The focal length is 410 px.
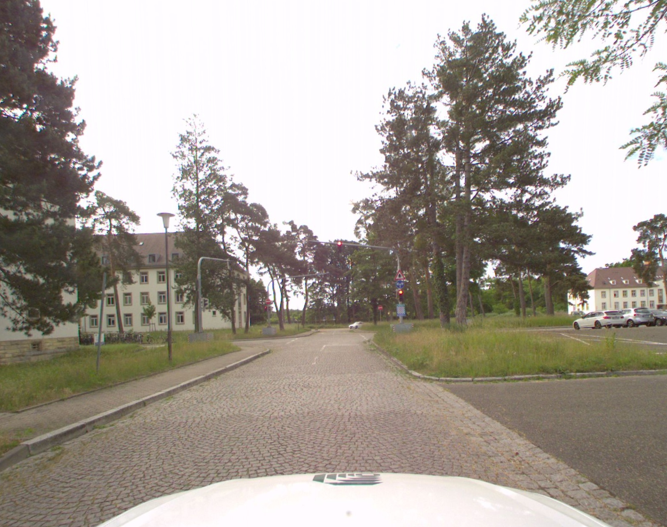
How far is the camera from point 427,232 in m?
26.6

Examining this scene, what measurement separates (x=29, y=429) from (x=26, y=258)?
12090mm

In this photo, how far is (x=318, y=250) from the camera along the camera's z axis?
232 feet

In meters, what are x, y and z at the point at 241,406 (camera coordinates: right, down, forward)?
(-1.69, 2.61, 7.36)

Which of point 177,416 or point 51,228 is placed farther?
point 51,228

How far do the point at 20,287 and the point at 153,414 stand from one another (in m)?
15.2

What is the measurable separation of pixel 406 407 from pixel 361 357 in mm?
9994

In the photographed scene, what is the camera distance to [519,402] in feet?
22.2

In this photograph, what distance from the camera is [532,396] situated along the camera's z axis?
23.4ft

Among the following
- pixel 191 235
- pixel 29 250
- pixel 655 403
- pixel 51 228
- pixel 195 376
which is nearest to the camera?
pixel 655 403

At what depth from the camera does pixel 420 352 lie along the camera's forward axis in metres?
13.0

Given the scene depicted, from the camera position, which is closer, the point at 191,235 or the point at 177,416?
the point at 177,416

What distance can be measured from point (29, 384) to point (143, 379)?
3045mm

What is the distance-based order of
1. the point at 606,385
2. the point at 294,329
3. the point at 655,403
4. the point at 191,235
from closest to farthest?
the point at 655,403 < the point at 606,385 < the point at 191,235 < the point at 294,329

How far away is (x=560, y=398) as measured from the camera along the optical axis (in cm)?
693

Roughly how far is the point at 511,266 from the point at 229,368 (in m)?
22.1

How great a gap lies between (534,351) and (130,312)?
71146 mm

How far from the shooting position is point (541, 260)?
91.3 feet

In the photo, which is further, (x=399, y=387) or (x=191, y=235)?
(x=191, y=235)

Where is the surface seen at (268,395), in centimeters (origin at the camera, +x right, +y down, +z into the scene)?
(-137, 275, 846)

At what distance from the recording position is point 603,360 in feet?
32.9

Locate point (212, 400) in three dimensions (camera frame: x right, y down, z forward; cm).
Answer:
(-253, 284, 837)

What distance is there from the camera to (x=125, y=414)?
295 inches
